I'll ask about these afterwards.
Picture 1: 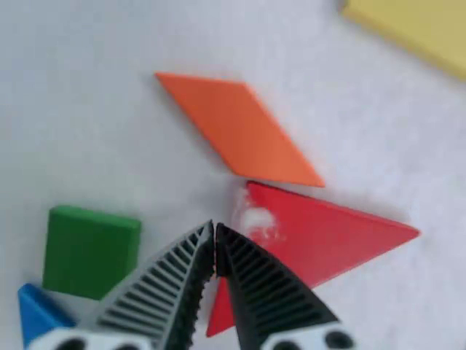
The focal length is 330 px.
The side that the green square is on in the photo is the left.
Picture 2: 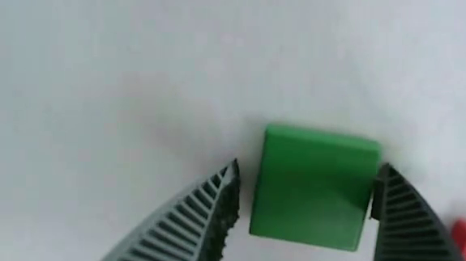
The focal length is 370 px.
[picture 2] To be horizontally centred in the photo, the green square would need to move left.
